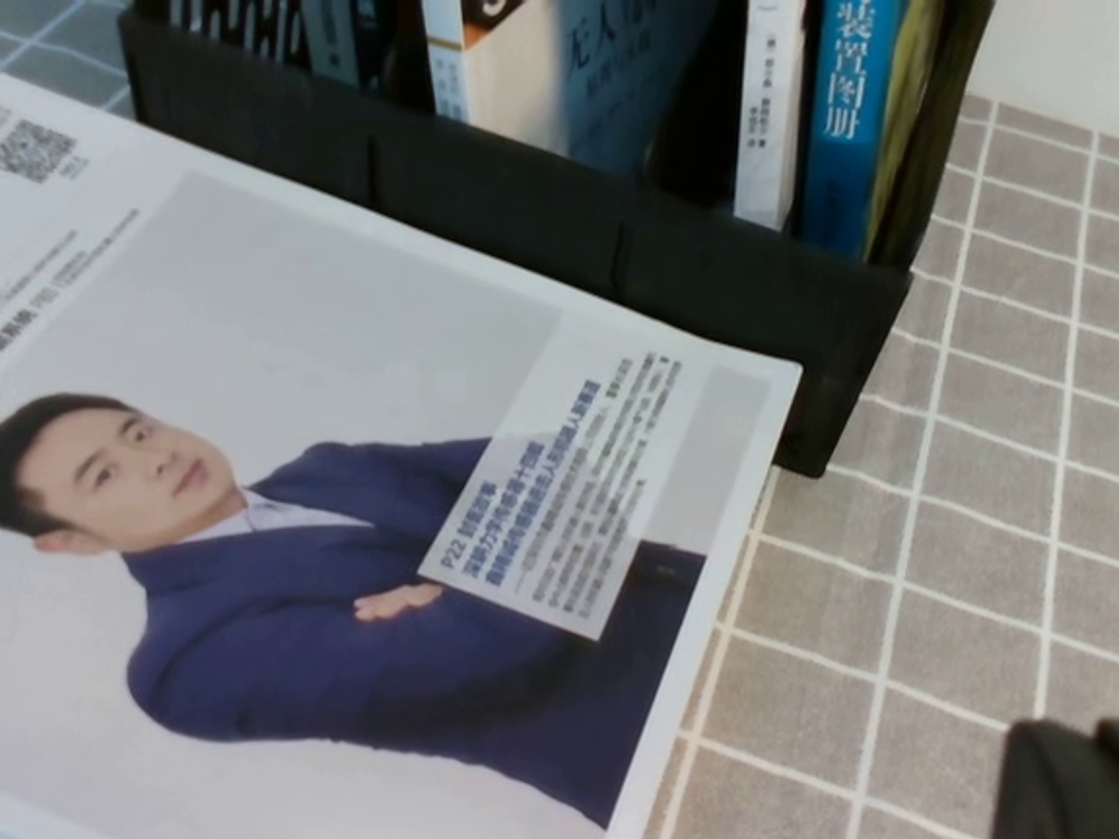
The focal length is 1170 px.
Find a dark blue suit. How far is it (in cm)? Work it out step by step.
Position in the image: (253, 651)
Endpoints: (156, 550), (667, 659)
Apparent span = √((667 − 156)² + (659 − 550)²) = 522 px
True span ≈ 13.5 cm
Depth = focal length × true span / apparent span = 1170 × 13.5 / 522 = 30.3 cm
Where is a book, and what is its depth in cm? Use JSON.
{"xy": [377, 509], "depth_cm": 32.1}
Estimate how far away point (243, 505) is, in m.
0.316
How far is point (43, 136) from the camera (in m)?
0.380
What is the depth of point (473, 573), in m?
0.313
